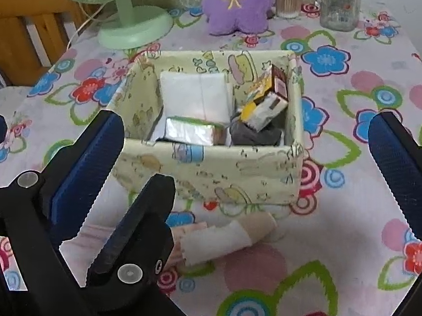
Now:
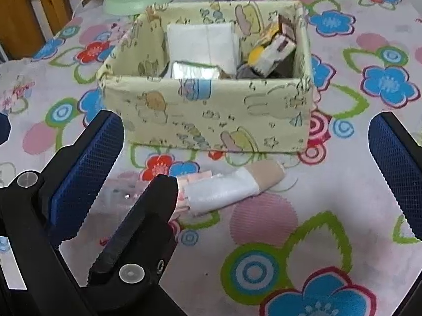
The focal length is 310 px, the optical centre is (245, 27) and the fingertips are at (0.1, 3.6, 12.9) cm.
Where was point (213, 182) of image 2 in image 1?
[208, 234]
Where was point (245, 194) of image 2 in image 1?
[238, 245]
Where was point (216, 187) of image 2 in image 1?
[211, 238]
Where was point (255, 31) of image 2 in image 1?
[248, 80]
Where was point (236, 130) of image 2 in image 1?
[229, 187]
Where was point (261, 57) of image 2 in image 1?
[253, 114]
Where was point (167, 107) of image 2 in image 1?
[162, 168]
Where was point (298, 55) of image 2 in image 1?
[290, 115]
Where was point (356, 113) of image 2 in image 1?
[348, 162]
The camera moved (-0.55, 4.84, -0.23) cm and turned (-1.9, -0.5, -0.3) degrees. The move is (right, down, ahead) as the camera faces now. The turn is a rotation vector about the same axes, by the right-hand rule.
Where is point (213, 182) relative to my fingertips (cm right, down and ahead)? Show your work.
Match in image 1: (208, 234)
Lens distortion: too large to triangulate
Depth ≈ 24.5 cm
Right of the camera ≈ -2.8 cm
Down from the camera ≈ 13.5 cm
Offset = (right, down, depth) - fingertips = (-2.8, 13.5, 24.5) - (0.1, 3.6, 12.9) = (-2.9, 9.9, 11.6) cm
Would the fingertips close on that exact spot? no
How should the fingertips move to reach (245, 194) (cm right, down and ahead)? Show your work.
Match in image 1: (238, 245)
Lens distortion: too large to triangulate
Depth ≈ 24.0 cm
Right of the camera ≈ 0.0 cm
Down from the camera ≈ 14.4 cm
Offset = (right, down, depth) - fingertips = (0.0, 14.4, 24.0) - (0.1, 3.6, 12.9) = (-0.1, 10.8, 11.1) cm
Would the fingertips close on that exact spot? no
